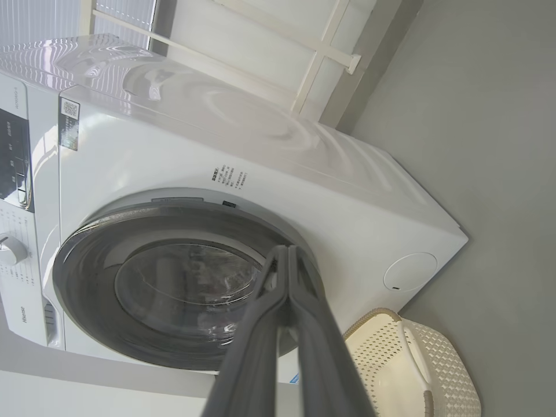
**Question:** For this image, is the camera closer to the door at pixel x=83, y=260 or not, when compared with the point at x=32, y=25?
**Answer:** Yes.

